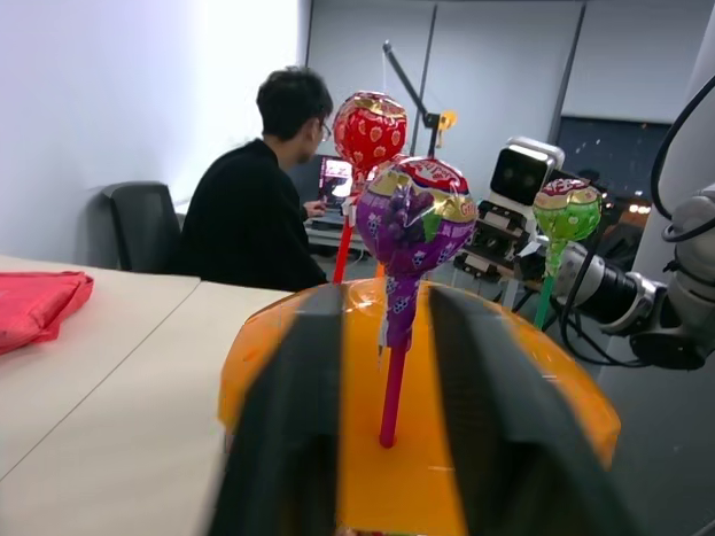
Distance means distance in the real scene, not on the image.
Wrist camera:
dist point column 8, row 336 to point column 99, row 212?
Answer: My estimate is 57.5 centimeters.
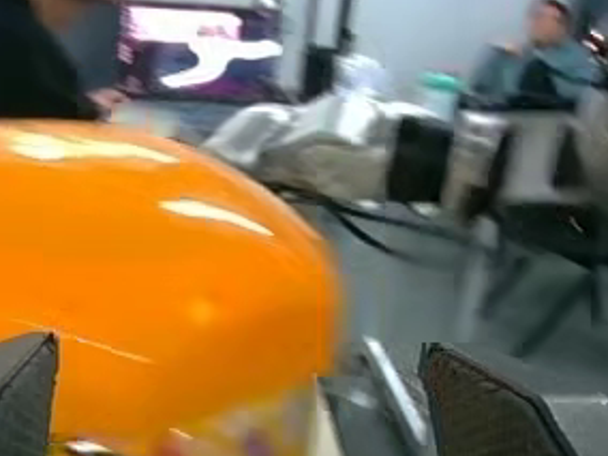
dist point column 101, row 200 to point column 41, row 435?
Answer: My estimate is 7.5 centimeters.
